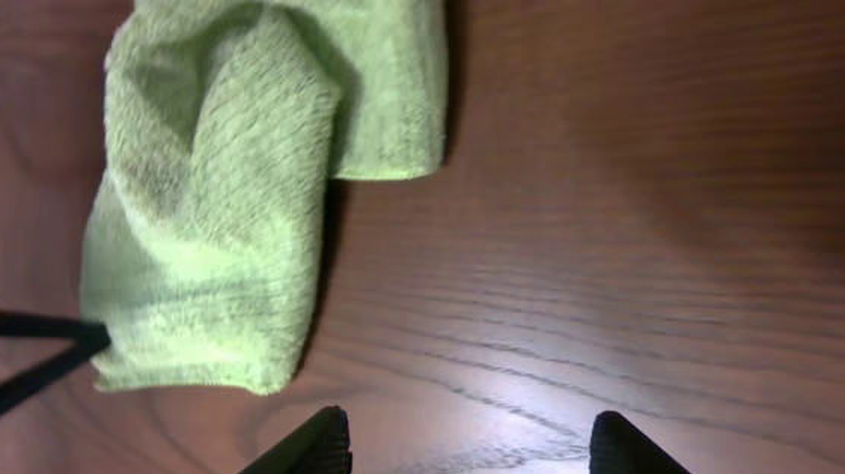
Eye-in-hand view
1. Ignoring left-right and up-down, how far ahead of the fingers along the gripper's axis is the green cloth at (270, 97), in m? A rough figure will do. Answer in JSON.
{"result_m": 0.13}
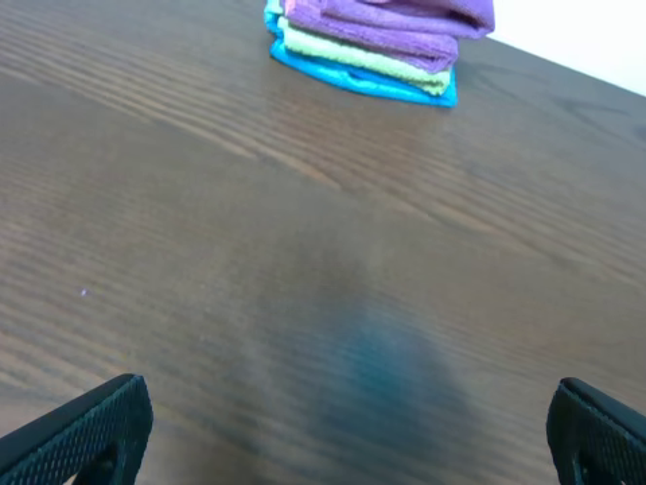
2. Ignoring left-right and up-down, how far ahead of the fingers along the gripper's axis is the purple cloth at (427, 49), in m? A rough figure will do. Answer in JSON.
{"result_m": 0.32}
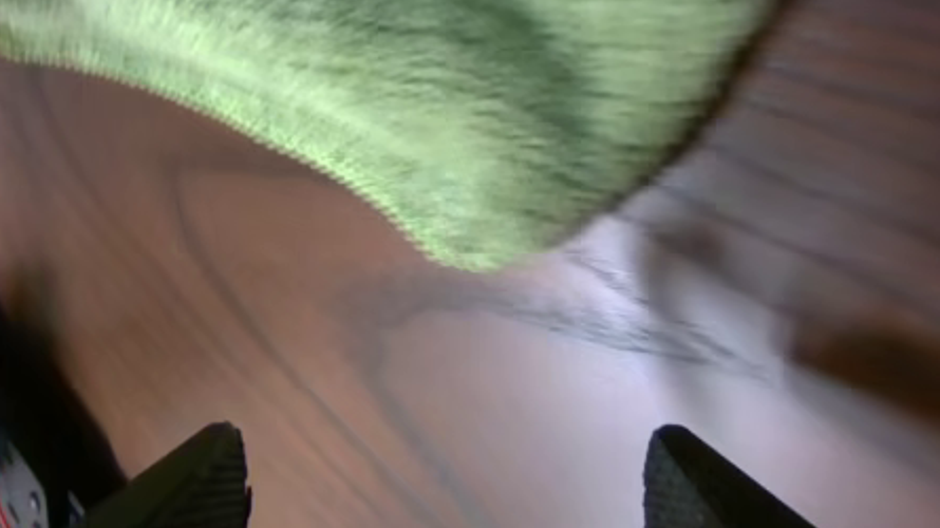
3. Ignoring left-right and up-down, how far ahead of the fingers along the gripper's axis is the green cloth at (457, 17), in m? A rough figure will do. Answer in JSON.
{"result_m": 0.05}
